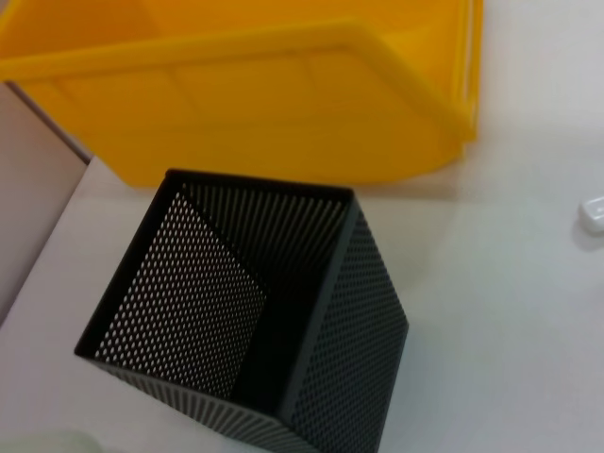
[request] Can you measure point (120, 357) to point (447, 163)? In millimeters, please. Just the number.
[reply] 193
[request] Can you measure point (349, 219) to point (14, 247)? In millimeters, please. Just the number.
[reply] 247
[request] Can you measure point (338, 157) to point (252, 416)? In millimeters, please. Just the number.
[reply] 158
